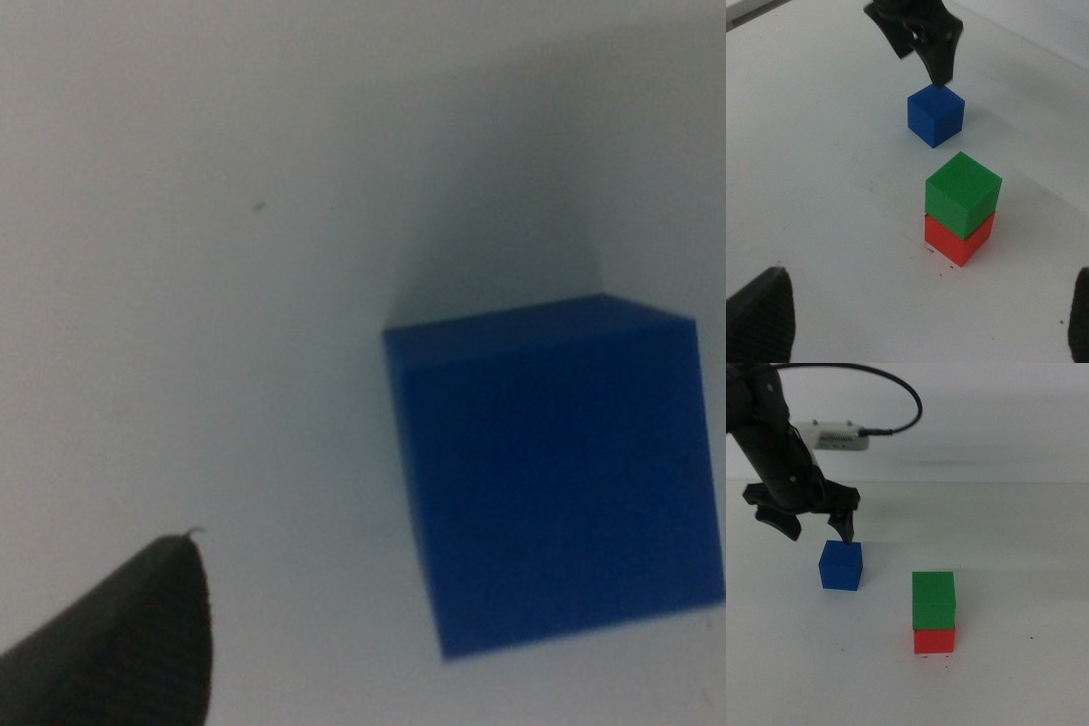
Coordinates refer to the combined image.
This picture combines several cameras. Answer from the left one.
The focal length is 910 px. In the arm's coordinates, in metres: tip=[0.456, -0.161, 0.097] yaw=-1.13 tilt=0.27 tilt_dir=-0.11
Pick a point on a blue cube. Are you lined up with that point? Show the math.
Blue cube: pixel (555, 474)
Going straight down, the gripper lands at: (459, 517)
Gap right in the image ≈ 0.015 m
Gap up in the image ≈ 0.007 m
Image right, in the arm's axes = (cos(yaw), sin(yaw)) = (cos(-1.13), sin(-1.13)) = (0.427, -0.904)
Image up, in the arm's axes = (-sin(yaw), cos(yaw)) = (0.904, 0.427)
Move = gap right * image right + gap up * image up = 0.015 * (0.427, -0.904) + 0.007 * (0.904, 0.427) = (0.013, -0.011) m
Goal = tip + move = (0.456, -0.161) + (0.013, -0.011) = (0.469, -0.172) m
Distance to move = sqrt(0.013^2 + (-0.011)^2) = 0.017 m
Lined up (within 0.02 m)? 0.017 < 0.02, so yes
